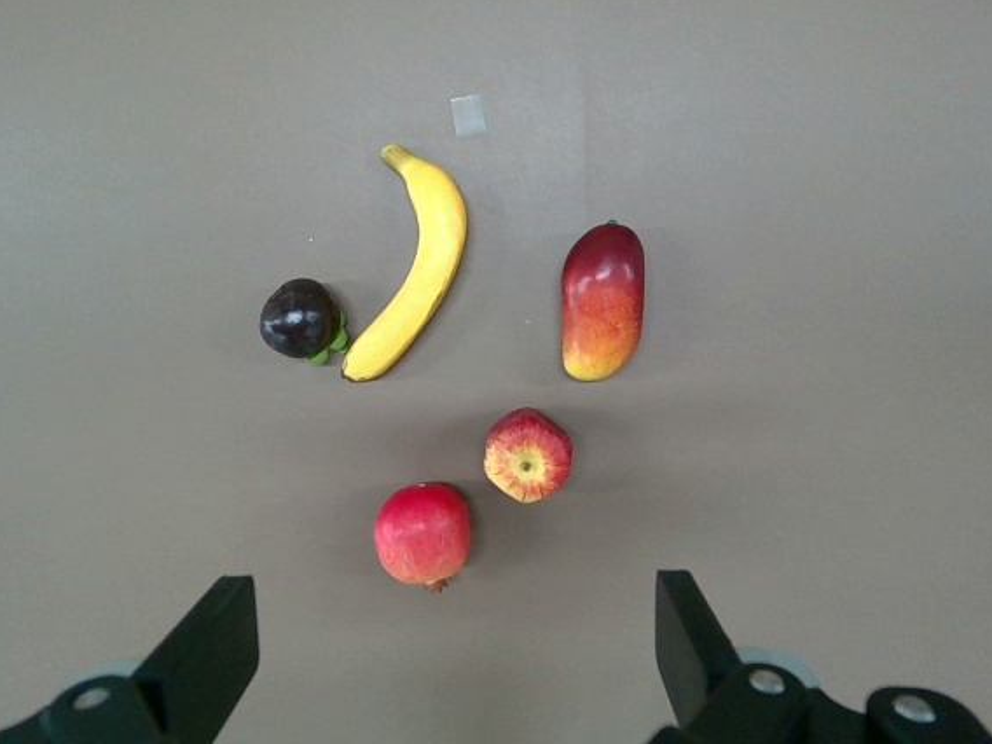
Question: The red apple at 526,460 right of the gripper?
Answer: Yes.

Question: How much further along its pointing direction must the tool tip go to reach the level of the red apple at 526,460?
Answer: Around 345 mm.

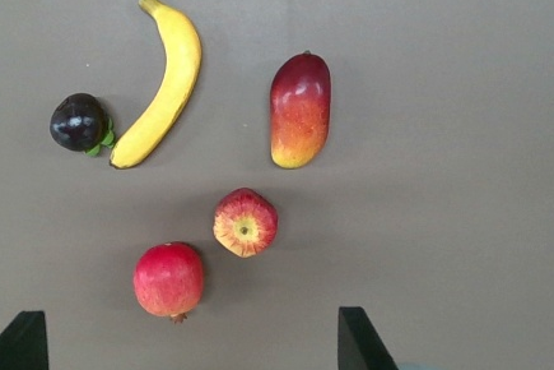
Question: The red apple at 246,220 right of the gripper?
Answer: Yes.

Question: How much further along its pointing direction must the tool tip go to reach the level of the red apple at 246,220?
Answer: Around 345 mm.

